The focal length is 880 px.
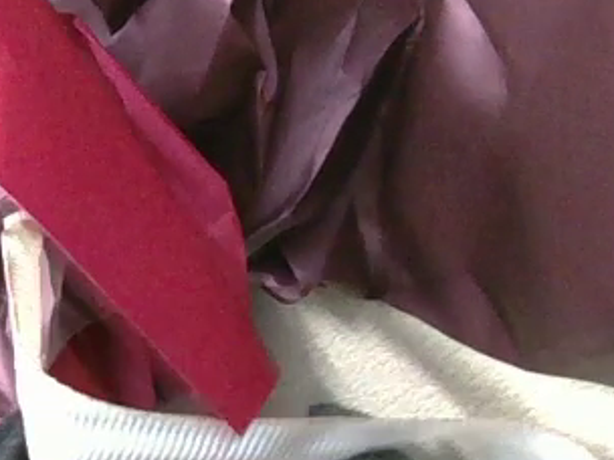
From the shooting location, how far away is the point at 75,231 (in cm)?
9.1

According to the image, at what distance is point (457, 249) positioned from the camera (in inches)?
5.12

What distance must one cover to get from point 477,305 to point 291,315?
0.036 meters

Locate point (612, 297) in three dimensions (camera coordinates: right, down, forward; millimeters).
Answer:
(39, 9, 119)

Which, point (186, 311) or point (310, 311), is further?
point (310, 311)

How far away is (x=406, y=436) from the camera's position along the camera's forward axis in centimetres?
12.3

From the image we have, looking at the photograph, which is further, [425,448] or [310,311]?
[310,311]

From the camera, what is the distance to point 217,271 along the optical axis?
0.109 meters

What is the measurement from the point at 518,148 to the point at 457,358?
34 millimetres

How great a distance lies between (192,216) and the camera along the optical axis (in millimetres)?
109

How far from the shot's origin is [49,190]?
89mm

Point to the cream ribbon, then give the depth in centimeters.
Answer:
(172, 452), 10.4 centimeters

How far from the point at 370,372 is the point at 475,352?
0.78 inches

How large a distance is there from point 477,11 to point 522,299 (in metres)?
0.040

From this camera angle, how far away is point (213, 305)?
0.350ft

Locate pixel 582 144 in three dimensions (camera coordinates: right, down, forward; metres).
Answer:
(0.035, -0.011, 0.119)

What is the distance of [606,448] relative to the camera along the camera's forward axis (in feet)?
0.408
